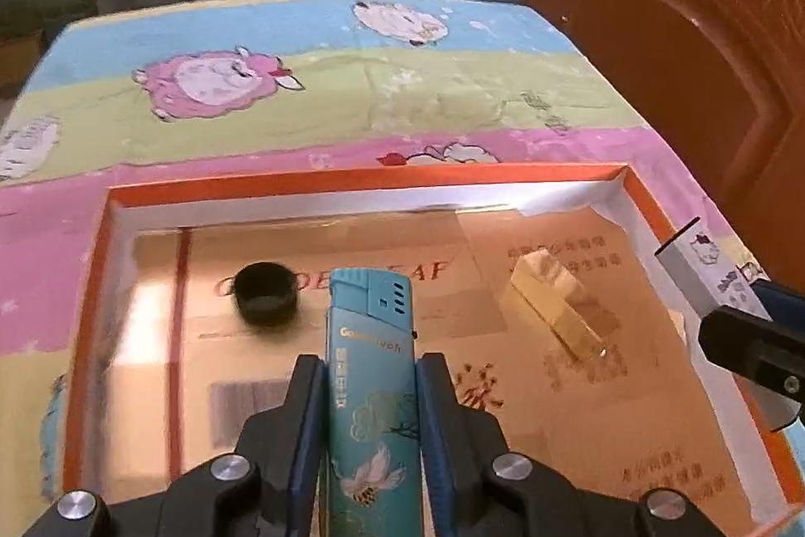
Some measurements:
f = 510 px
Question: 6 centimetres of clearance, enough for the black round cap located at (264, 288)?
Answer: Yes.

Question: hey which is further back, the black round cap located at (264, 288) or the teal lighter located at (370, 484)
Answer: The black round cap.

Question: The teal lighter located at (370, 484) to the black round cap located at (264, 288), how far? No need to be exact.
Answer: 13 centimetres.

